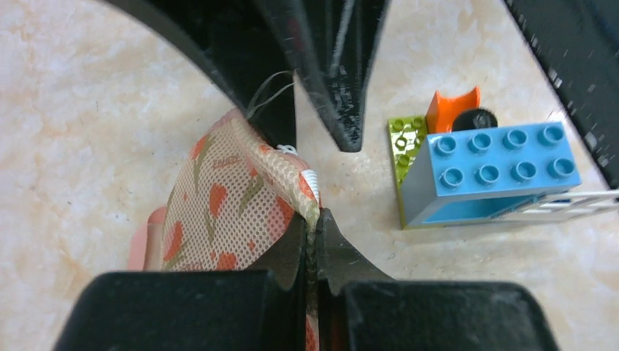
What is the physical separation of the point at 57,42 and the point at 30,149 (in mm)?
138

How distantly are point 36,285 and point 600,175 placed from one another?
1.592ft

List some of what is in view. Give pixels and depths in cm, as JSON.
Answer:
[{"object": "laundry bag", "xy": [227, 205], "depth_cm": 18.4}, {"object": "toy bricks", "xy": [496, 164], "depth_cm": 14.5}]

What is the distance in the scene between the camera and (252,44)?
153 millimetres

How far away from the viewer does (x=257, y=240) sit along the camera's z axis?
6.46 inches

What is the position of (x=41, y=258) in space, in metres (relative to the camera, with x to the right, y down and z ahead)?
(-0.248, 0.075, 0.284)

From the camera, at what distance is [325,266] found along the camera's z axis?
8.1cm

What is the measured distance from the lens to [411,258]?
24.7cm

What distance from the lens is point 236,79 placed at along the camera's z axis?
5.78 inches

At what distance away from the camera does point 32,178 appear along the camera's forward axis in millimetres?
312

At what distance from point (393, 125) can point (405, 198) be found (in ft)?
0.238

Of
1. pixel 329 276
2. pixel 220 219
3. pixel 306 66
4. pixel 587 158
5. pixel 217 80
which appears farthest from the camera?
pixel 587 158

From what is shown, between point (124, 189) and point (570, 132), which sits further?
point (124, 189)

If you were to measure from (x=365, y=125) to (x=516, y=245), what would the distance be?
15.5 centimetres

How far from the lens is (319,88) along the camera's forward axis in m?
0.122

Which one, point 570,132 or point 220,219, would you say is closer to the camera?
point 220,219

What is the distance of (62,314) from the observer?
0.265 meters

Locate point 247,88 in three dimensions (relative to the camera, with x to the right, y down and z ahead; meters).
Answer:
(-0.032, -0.042, 0.152)
